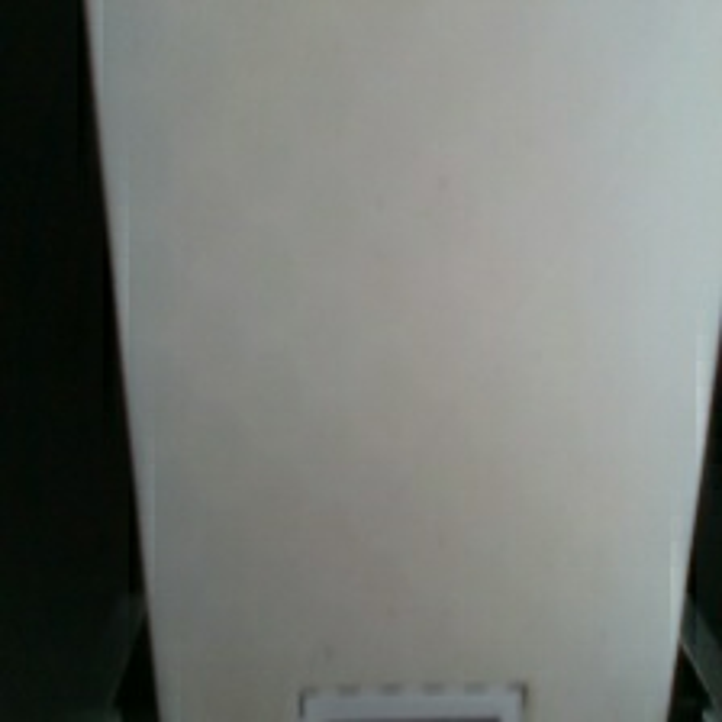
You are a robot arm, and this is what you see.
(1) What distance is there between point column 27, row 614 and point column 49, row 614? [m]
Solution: 0.009 meters.
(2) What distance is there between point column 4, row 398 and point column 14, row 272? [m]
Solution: 0.030 meters.
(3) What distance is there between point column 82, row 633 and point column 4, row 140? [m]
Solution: 0.121 meters.
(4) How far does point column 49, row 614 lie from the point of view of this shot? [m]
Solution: 0.225 meters.
